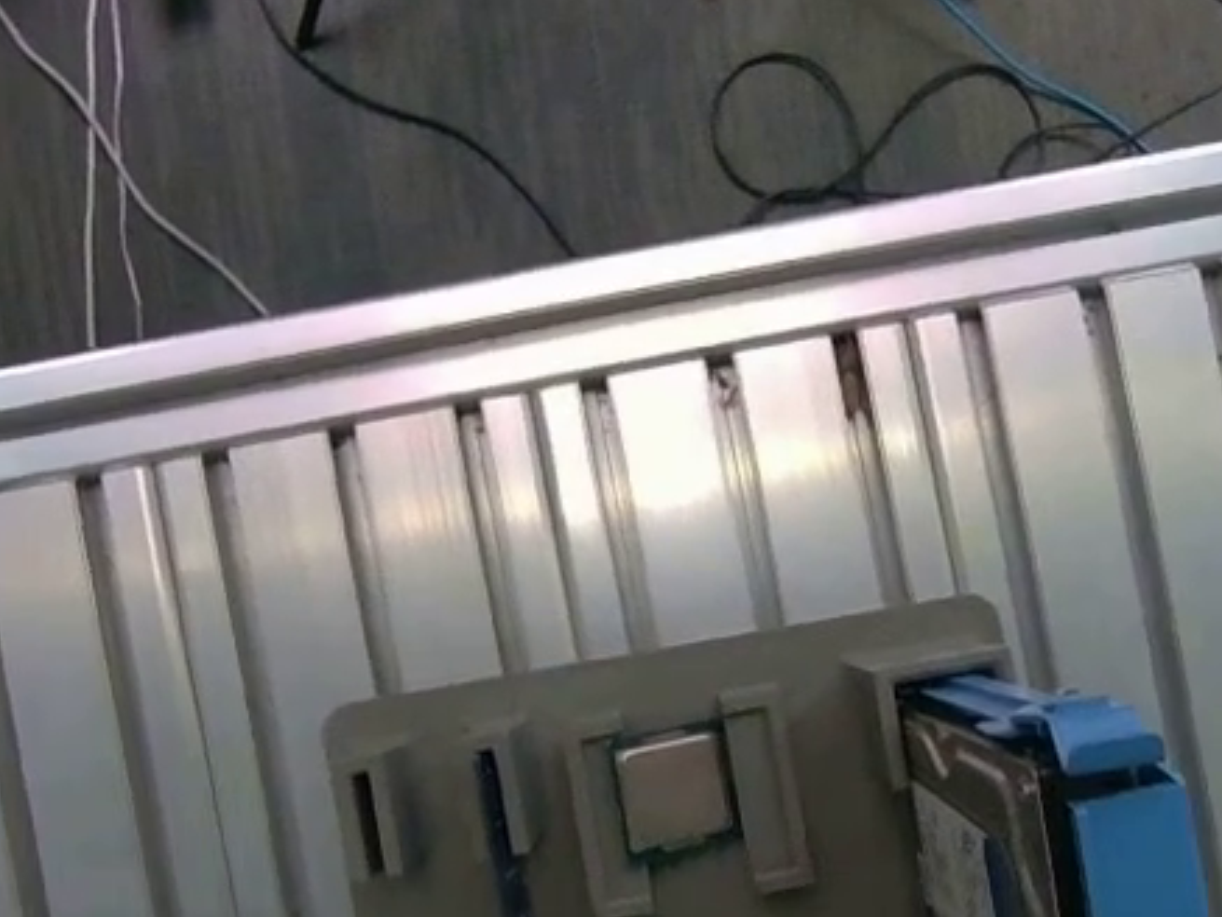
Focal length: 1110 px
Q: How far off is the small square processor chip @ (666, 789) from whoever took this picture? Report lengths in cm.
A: I'd say 32.5 cm.
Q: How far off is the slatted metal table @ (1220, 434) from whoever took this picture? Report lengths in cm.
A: I'd say 34.9 cm.
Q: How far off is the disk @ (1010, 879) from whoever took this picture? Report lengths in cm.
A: I'd say 21.4 cm.
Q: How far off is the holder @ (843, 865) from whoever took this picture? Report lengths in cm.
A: I'd say 33.3 cm.
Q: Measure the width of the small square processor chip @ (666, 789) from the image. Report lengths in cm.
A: I'd put it at 3.0 cm.
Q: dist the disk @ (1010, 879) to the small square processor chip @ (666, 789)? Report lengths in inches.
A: I'd say 5.2 in.
